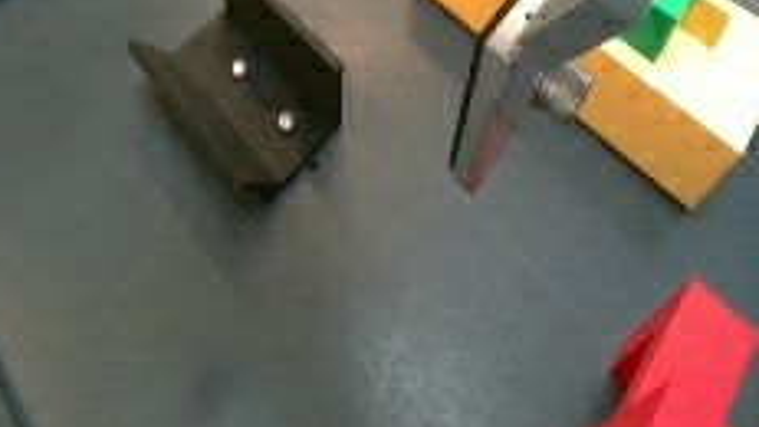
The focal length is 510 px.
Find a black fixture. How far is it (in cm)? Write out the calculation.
Position in the image: (241, 87)
Edges: (198, 32), (314, 153)
Apparent span = √((314 - 198)² + (153 - 32)²) = 168 px
True span ≈ 11.9 cm
Depth = focal length × true span / apparent span = 510 × 11.9 / 168 = 36.1 cm
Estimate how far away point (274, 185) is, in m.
0.327
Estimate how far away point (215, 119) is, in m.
0.338
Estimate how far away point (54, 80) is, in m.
0.378
